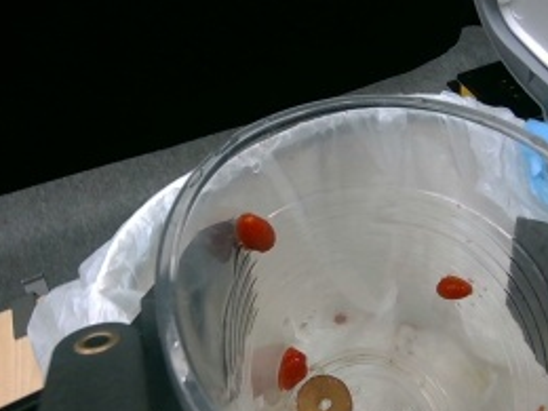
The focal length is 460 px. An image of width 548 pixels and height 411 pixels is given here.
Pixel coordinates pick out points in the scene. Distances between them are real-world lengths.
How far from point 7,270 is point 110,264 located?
125.7cm

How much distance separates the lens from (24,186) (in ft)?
3.975

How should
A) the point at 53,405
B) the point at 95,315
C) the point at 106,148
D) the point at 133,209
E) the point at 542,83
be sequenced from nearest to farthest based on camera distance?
the point at 53,405
the point at 95,315
the point at 542,83
the point at 106,148
the point at 133,209

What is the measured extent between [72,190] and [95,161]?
0.237 metres

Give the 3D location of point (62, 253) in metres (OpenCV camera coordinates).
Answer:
(-0.546, 0.129, 1.279)

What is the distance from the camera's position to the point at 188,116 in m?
1.219

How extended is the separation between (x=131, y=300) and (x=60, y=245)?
1233 millimetres

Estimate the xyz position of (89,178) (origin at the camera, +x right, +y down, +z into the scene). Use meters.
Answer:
(-0.530, -0.079, 1.428)

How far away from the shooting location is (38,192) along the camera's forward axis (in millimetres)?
1424

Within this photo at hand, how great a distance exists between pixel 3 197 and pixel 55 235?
244 mm

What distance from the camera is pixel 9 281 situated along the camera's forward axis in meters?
1.246

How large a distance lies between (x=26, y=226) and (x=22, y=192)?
0.133 meters

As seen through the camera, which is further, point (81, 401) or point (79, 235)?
point (79, 235)

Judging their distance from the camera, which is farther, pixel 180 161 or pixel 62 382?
pixel 180 161

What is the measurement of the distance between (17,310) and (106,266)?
0.336 meters

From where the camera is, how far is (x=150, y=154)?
56.69 inches

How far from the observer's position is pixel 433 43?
52.14 inches

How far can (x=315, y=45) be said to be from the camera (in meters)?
1.186

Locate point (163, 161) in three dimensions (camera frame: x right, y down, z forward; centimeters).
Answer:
(-32.0, -13.0, 142.3)

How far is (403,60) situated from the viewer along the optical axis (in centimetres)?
133.4

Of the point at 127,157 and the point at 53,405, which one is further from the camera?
the point at 127,157

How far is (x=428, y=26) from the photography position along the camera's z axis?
4.154 feet

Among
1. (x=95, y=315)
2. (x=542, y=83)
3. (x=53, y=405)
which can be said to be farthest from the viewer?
(x=542, y=83)
